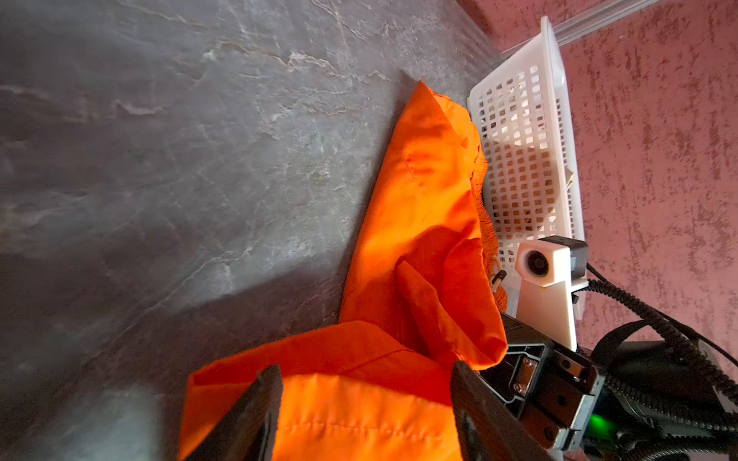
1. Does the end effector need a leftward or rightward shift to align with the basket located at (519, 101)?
Pretty sure it's right.
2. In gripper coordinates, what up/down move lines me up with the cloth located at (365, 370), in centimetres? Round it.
The up/down move of the end effector in its own frame that lines it up with the cloth located at (365, 370) is 3 cm down.
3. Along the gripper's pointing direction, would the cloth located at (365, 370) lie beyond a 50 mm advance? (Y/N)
N.
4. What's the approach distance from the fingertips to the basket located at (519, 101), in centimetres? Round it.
Approx. 29 cm.
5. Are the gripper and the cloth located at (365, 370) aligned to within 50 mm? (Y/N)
Y.
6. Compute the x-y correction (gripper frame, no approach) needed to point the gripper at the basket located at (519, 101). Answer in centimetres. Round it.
It's 19 cm right and 8 cm up in the gripper's frame.
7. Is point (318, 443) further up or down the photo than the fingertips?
Point (318, 443) is further down in the photo.
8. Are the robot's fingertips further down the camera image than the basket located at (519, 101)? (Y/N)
Y.
